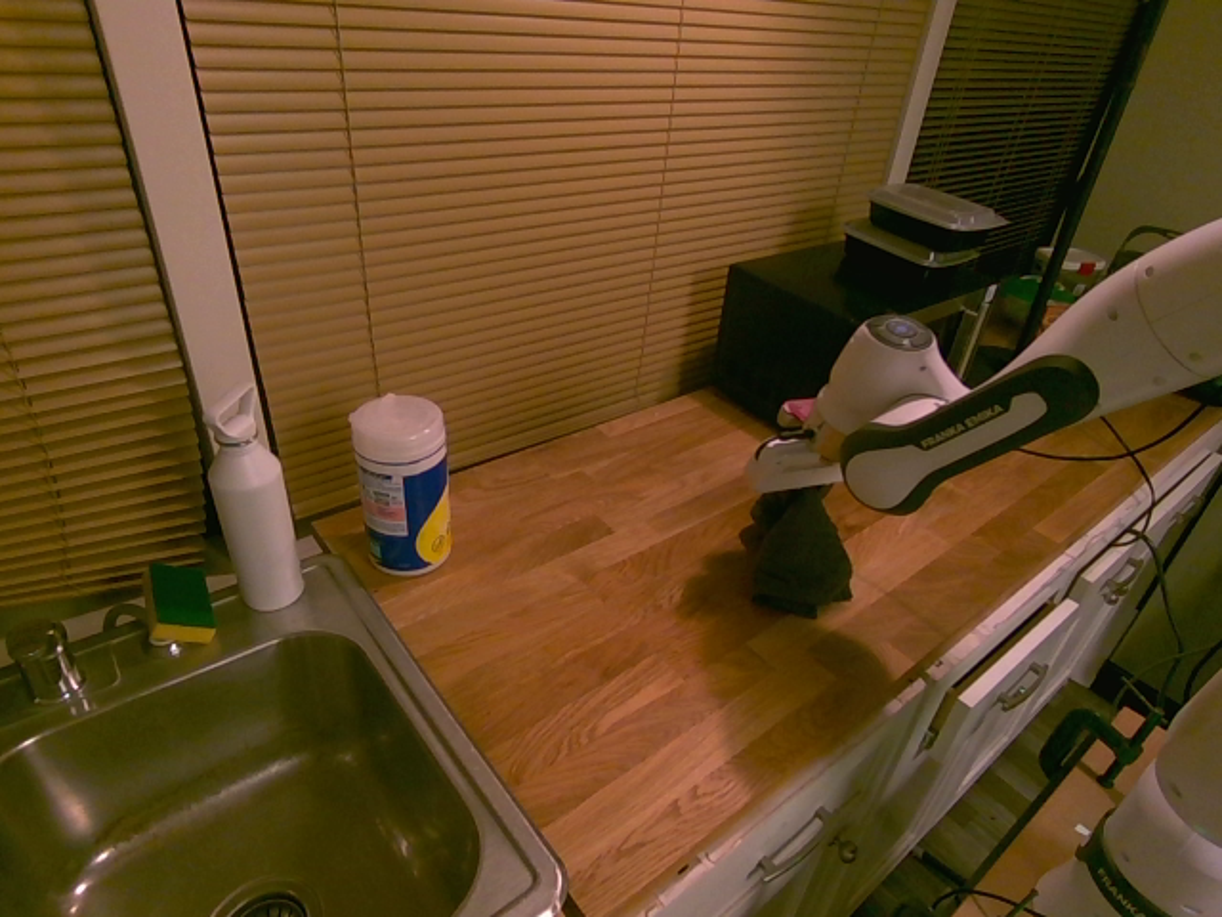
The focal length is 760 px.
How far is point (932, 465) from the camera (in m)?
0.70
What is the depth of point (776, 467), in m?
0.90
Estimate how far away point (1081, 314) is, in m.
0.61
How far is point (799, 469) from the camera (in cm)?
92.6
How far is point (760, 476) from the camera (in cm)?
91.9
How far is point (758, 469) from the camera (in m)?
0.92
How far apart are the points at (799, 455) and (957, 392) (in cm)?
19.0
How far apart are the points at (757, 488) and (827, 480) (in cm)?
10.0
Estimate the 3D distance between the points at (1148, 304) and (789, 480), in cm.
43.3
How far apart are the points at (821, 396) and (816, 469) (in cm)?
10.1
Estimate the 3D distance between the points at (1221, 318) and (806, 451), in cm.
42.7
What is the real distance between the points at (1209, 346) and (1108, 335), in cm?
6.3
